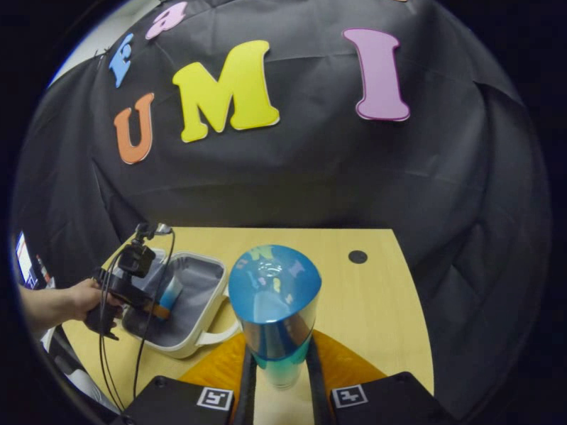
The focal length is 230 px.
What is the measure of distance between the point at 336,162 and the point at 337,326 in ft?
1.629

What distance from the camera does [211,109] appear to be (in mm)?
634

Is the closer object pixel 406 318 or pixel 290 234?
pixel 406 318

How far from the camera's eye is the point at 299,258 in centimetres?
8.8

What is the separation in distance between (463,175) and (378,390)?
830 mm

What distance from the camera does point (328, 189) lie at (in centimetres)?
69.3

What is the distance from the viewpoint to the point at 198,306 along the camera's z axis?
42.3 cm

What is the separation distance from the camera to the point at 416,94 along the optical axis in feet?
1.678

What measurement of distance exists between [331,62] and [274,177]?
0.448m

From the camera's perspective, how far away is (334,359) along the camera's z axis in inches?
3.66

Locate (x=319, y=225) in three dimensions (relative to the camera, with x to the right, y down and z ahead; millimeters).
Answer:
(123, 48, 762)

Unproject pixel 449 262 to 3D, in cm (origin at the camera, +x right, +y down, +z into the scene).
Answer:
(73.0, 22.8, 77.9)

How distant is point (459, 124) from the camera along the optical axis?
1.736 ft

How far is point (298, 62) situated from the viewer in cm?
53.5

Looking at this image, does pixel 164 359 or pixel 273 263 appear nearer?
pixel 273 263

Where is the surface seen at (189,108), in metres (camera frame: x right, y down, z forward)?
(-0.313, -0.403, 0.646)

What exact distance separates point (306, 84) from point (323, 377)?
2.300ft

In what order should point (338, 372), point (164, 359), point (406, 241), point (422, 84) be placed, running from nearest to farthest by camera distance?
1. point (338, 372)
2. point (164, 359)
3. point (422, 84)
4. point (406, 241)

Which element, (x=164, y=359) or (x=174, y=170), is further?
(x=174, y=170)

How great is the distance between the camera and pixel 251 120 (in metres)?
0.640

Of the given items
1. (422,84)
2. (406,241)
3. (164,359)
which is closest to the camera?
(164,359)

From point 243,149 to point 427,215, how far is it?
67.0 centimetres
